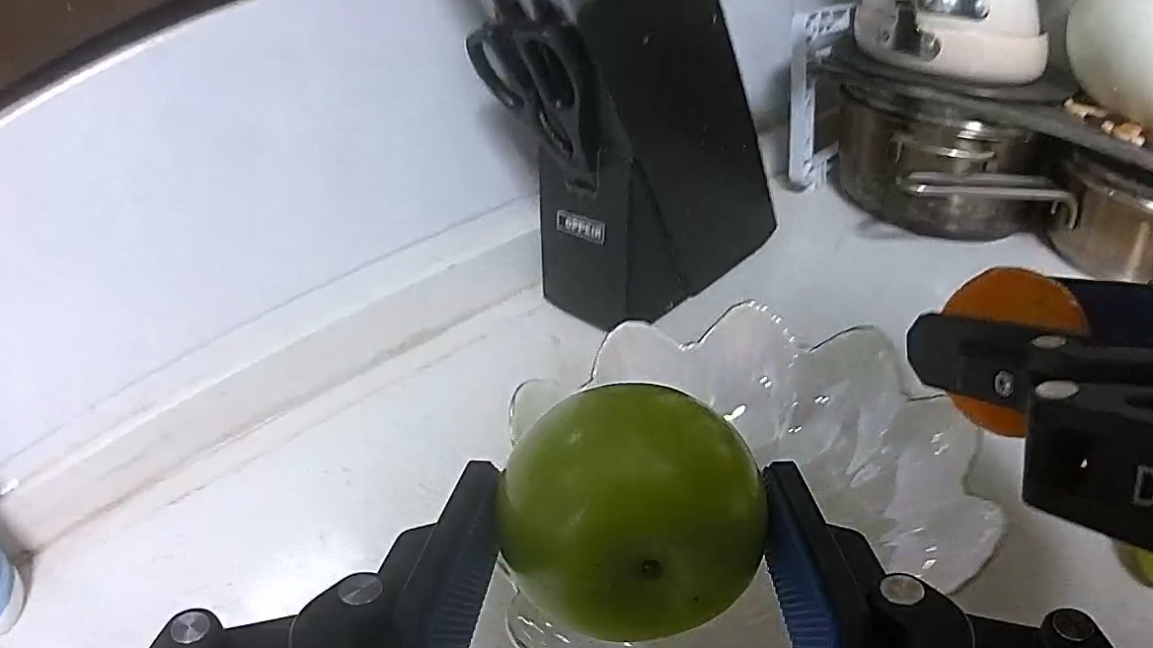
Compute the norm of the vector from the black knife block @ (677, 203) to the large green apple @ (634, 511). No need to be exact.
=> About 11 in.
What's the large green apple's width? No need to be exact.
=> About 2 in.
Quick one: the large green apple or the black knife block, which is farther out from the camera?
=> The black knife block.
